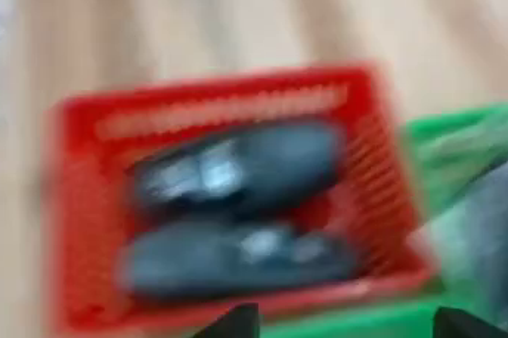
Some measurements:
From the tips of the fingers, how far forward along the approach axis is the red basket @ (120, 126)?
142 millimeters
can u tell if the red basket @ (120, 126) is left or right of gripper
Left
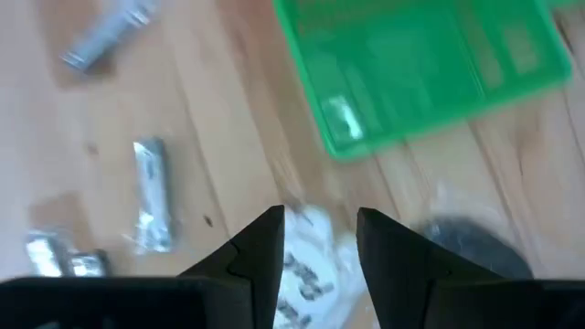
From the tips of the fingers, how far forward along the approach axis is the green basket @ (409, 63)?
145 millimeters
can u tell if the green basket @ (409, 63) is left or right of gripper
Right
